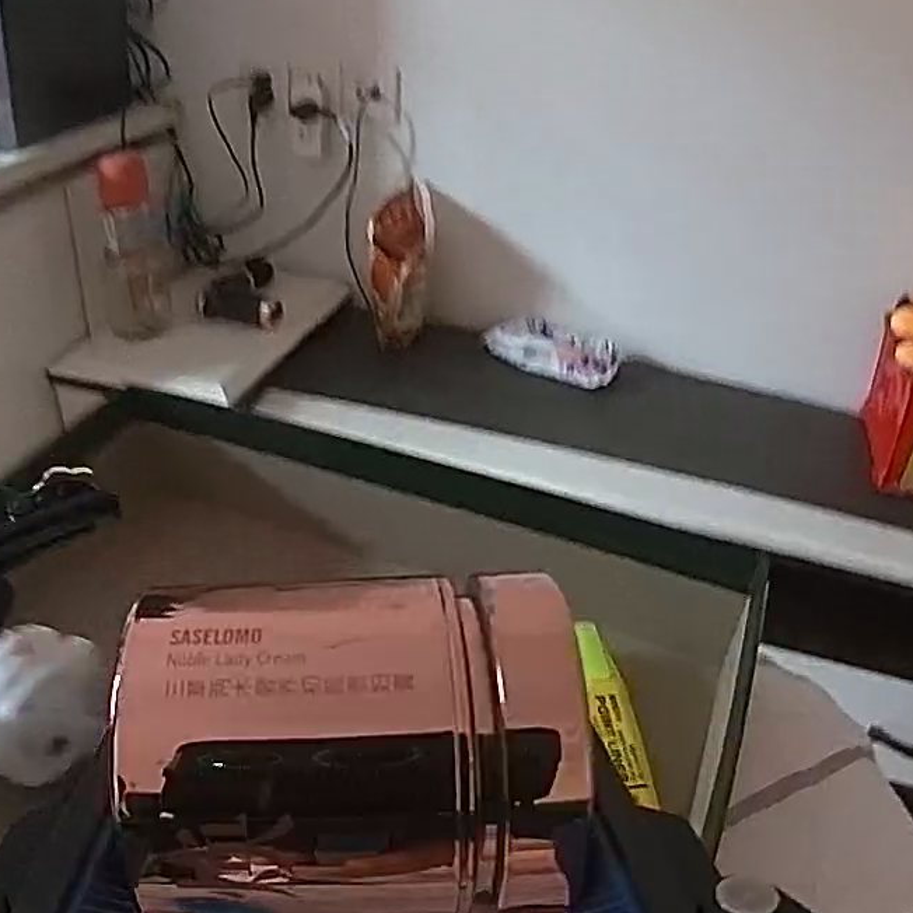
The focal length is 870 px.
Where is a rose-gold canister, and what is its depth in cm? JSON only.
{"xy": [335, 758], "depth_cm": 8.8}
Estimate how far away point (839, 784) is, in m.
0.261
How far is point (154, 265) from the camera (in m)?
1.140
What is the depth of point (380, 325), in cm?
123.3
